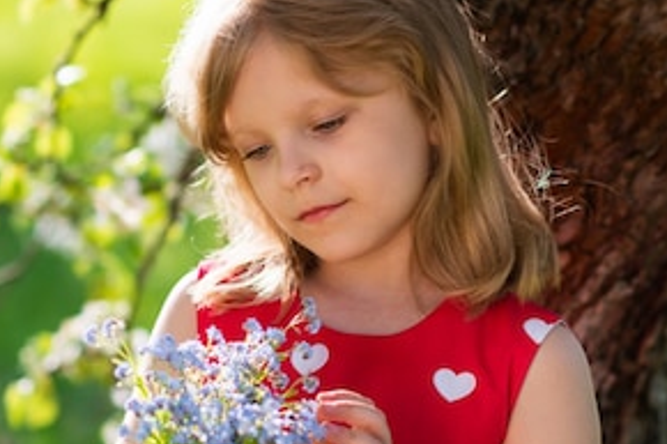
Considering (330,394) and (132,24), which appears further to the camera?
(132,24)

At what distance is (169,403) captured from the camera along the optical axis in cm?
171

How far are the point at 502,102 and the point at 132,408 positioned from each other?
873mm

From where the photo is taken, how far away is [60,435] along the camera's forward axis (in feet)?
16.5

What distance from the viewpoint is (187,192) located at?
9.88 feet

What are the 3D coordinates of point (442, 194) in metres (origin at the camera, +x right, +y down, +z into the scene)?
(0.11, -0.03, 2.10)

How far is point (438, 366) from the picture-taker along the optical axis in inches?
82.3

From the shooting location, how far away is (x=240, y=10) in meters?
2.02

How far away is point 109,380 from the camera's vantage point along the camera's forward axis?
3.08m

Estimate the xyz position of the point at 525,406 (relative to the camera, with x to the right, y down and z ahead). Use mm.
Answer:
(194, 186, 2046)

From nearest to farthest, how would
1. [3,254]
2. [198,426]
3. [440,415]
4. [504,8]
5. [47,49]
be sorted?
[198,426], [440,415], [504,8], [3,254], [47,49]

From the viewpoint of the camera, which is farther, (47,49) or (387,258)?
(47,49)

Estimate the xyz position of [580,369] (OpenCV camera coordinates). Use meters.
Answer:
(0.25, 0.15, 2.08)

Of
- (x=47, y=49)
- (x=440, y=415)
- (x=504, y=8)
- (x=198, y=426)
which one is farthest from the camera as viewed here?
(x=47, y=49)

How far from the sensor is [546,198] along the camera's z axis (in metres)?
2.38

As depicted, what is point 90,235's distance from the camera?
3.03 m

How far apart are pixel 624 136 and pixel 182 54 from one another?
61cm

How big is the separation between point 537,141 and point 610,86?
0.11m

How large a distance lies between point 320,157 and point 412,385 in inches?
10.8

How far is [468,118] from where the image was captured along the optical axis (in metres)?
2.07

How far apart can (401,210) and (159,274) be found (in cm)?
408

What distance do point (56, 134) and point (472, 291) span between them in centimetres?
101

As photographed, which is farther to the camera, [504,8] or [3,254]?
[3,254]
